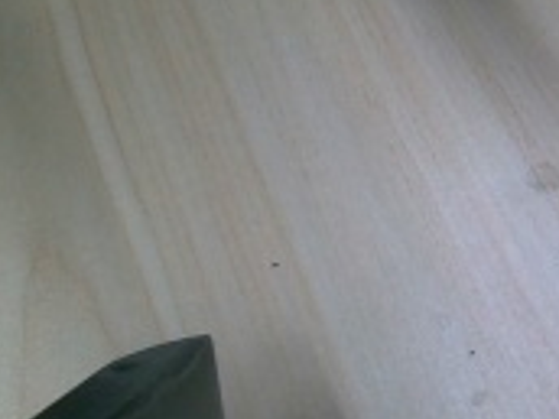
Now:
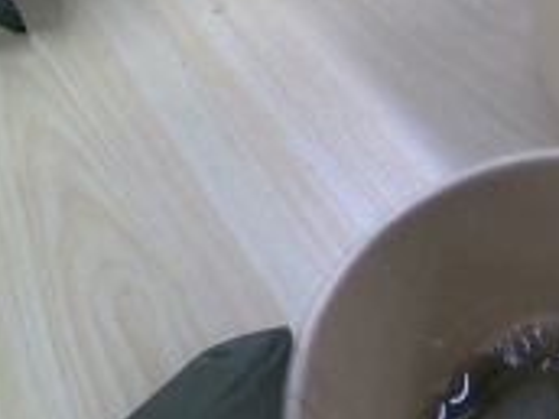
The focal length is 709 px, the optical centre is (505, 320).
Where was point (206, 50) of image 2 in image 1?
[526, 312]
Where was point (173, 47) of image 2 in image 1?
[441, 278]
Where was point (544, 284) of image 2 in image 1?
out of view
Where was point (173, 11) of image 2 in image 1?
[434, 158]
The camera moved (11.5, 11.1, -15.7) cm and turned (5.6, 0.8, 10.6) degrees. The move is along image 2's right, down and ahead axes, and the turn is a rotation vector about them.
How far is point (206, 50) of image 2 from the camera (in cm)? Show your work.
In image 1: (526, 312)
Lens distortion: small
With the camera's turn undone = (526, 312) rotated by (-5.6, -0.8, -10.6) degrees = (521, 378)
Shift in y = 378 − 50 = 328 px
Pixels from centre = 378 − 320 = 58 px
Depth = (focal length × move down − pixels from centre × move ahead) / shift = (709 × 11.1 − 58 × (-15.7)) / 328 = (7869.9 − (-910.6)) / 328 = 8780.5 / 328 = 26.8 cm
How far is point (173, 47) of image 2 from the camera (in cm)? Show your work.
In image 1: (441, 278)
Lens distortion: small
With the camera's turn undone = (441, 278) rotated by (-5.6, -0.8, -10.6) degrees = (431, 360)
Shift in y = 360 − 47 = 313 px
Pixels from centre = 360 − 320 = 40 px
Depth = (focal length × move down − pixels from centre × move ahead) / shift = (709 × 11.1 − 40 × (-15.7)) / 313 = (7869.9 − (-628)) / 313 = 8497.9 / 313 = 27.1 cm
